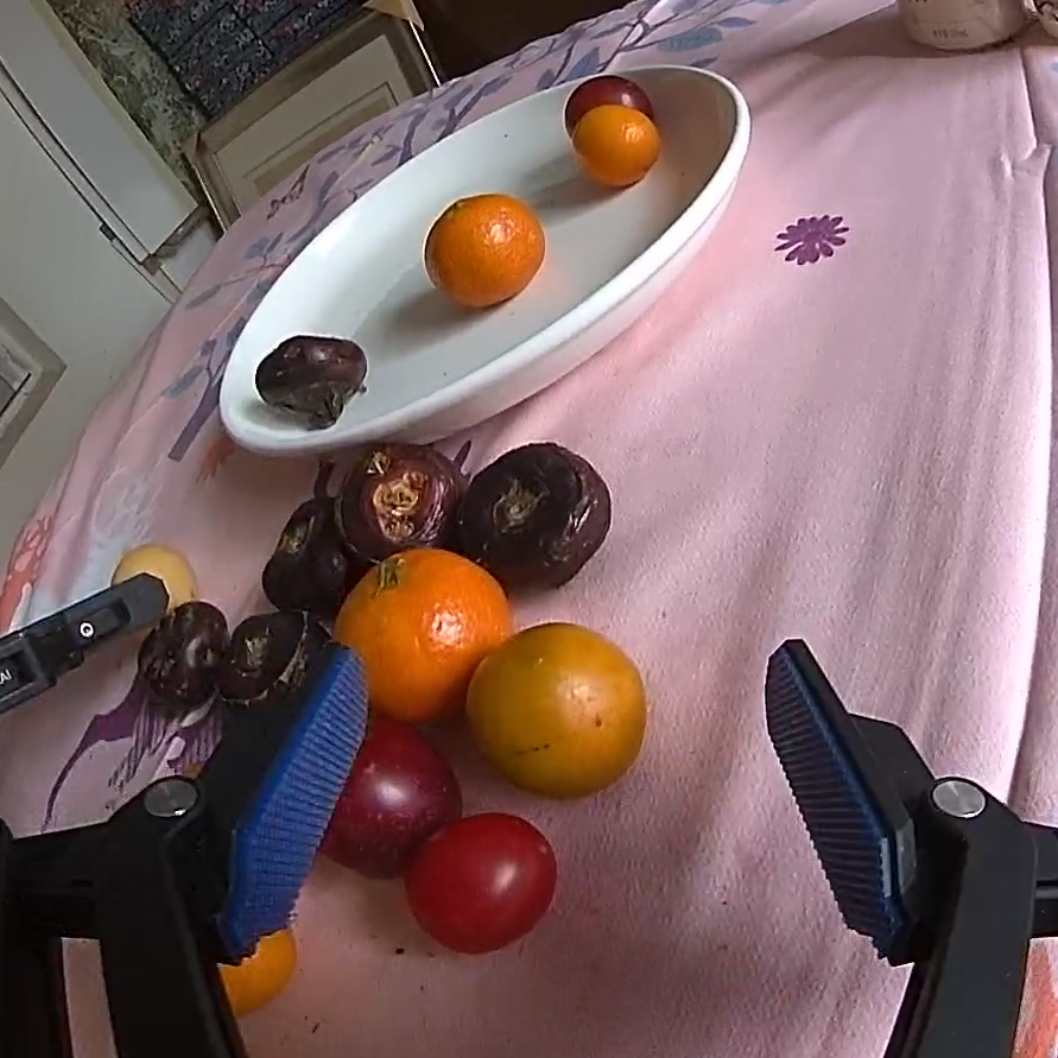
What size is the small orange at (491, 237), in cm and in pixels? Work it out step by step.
Physical size ≈ 4.4 cm
Endpoints: (450, 296), (519, 200)
Apparent size = √((519 − 450)² + (296 − 200)²) = 118 px
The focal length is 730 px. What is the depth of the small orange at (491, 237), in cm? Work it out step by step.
Distance from the camera = focal length × physical size / apparent size = 730 × 4.4 / 118 = 27.2 cm
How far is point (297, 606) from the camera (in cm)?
21.9
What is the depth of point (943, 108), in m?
0.239
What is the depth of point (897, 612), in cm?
13.8
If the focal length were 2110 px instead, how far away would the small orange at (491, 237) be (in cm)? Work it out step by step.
Distance from the camera = focal length × physical size / apparent size = 2110 × 4.4 / 118 = 78.7 cm
